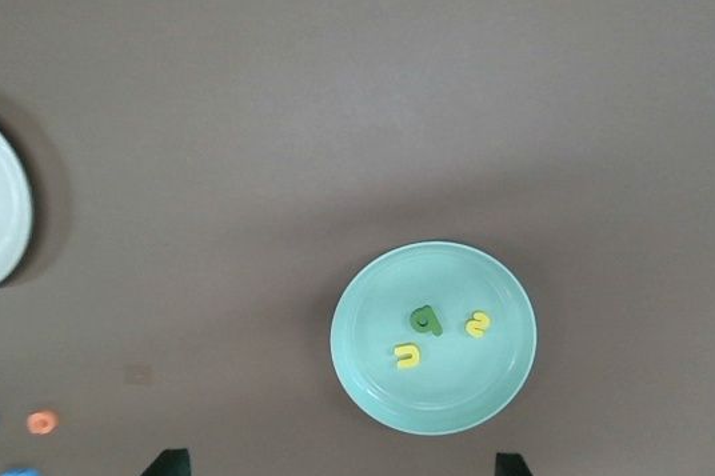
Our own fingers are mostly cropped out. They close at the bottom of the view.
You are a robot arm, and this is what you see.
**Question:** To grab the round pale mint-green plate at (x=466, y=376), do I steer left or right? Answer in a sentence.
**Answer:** To grasp the round pale mint-green plate, the jaws have to slide right.

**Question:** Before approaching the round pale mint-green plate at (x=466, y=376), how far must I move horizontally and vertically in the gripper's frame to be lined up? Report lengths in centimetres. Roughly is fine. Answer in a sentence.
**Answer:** In gripper coordinates, pointing the fingers straight at the round pale mint-green plate at (x=466, y=376) calls for a shift of 10 centimeters right and 8 centimeters down.

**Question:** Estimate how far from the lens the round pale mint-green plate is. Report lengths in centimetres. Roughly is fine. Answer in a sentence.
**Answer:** Relative to the camera, the round pale mint-green plate sits at a depth of 52 centimeters.

